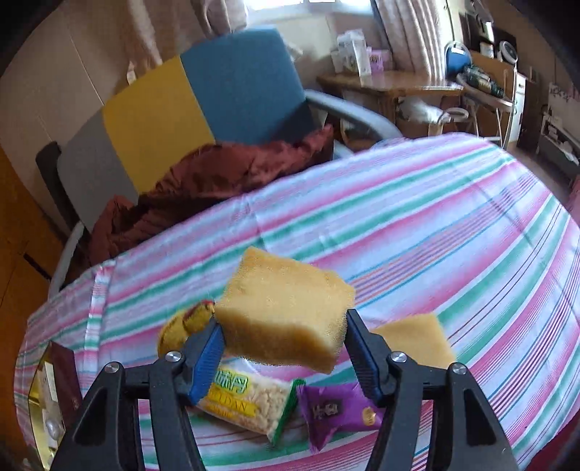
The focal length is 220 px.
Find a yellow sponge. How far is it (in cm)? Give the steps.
Location: (281, 311)
Endpoints: (223, 294), (345, 332)
Apparent size = √((345 - 223)² + (332 - 294)²) = 128 px
Real size ≈ 6.3 cm
Depth = focal length · real size / apparent size = 220 · 6.3 / 128 = 10.8 cm
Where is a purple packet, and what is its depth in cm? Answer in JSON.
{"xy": [331, 409], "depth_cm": 12.7}
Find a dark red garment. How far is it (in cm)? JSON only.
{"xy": [214, 174], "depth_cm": 41.7}
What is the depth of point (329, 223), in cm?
27.0
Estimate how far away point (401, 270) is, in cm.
20.7
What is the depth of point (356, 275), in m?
0.219
